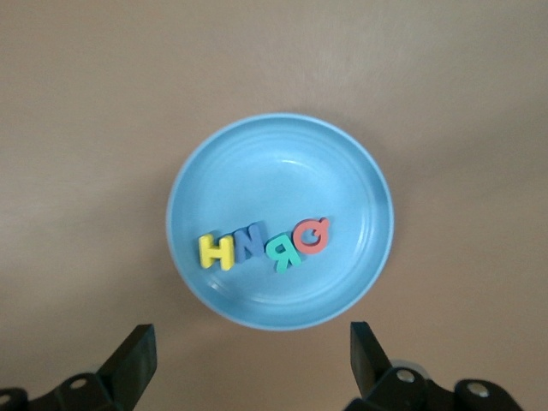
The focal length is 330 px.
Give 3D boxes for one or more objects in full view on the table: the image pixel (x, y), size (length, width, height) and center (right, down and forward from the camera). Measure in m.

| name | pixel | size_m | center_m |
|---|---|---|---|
| blue plate | [276, 172] | [0.195, 0.195, 0.024] | [0.006, 0.019, 0.305] |

